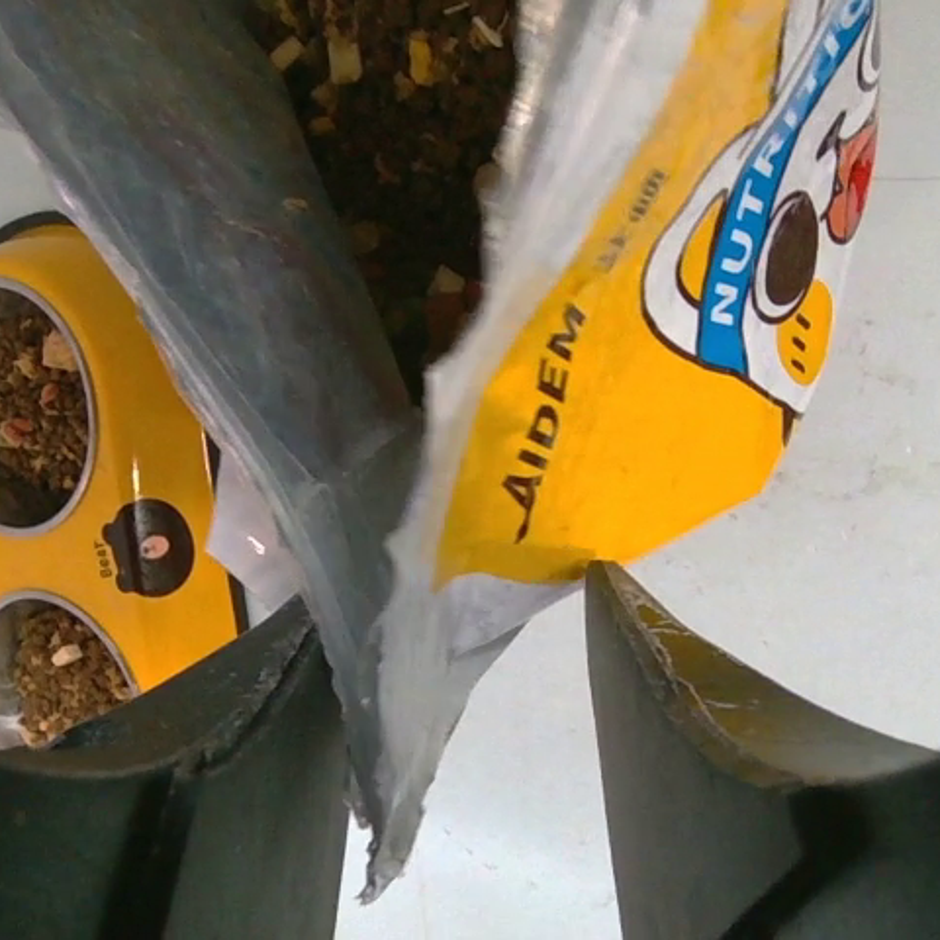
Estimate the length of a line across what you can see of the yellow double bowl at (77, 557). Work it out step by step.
True size: about 22.2 cm
Edge pixels: (19, 234), (100, 637)
Size in the image = sqrt((100 - 19)^2 + (637 - 234)^2) = 411 px
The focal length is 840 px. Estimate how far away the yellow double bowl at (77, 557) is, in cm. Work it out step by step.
Distance from the camera = focal length * true size / size in the image = 840 * 22.2 / 411 = 45.4 cm
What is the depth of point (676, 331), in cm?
14.6
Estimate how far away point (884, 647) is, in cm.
33.7
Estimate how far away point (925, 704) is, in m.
0.33
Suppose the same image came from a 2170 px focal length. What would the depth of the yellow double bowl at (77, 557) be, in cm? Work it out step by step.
Distance from the camera = focal length * true size / size in the image = 2170 * 22.2 / 411 = 117.2 cm
